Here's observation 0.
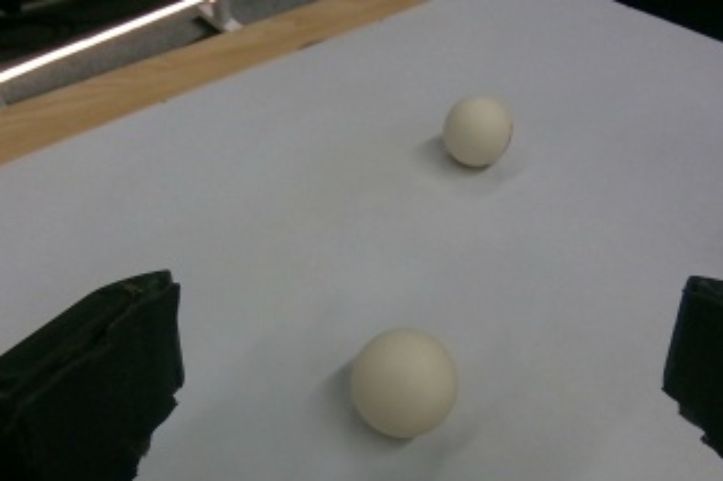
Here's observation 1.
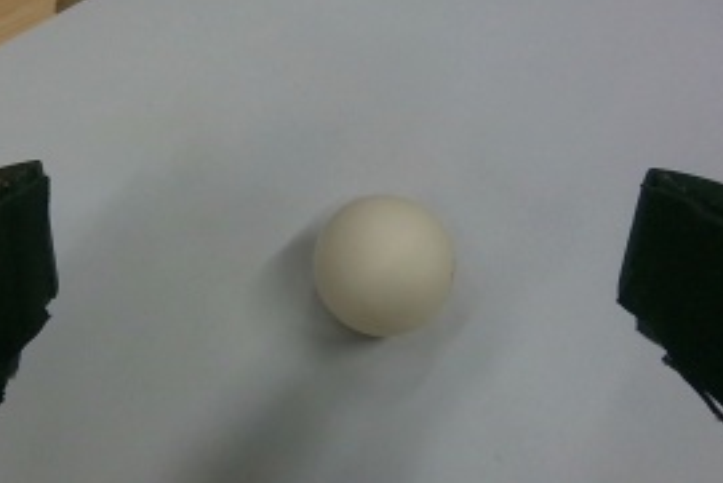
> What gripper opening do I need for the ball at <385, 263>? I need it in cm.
~3.9 centimeters
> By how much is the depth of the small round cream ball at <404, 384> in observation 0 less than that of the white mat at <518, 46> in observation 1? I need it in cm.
8.3 centimeters
